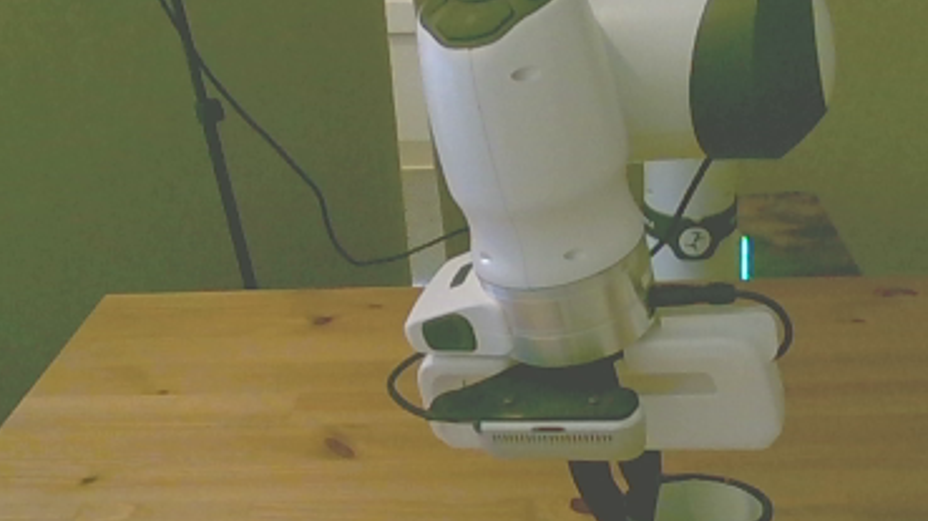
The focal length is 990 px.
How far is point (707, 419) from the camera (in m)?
0.516
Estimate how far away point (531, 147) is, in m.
0.423
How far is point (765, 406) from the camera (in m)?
0.502
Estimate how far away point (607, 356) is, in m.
0.505
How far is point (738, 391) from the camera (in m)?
0.500
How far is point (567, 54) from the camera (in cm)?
41.2
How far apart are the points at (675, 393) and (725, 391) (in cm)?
2.6
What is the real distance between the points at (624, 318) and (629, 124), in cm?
9.6
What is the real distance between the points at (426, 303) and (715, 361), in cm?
15.4
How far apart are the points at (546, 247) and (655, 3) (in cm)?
13.0
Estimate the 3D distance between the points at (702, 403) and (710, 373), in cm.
2.1
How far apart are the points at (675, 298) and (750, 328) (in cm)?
4.0
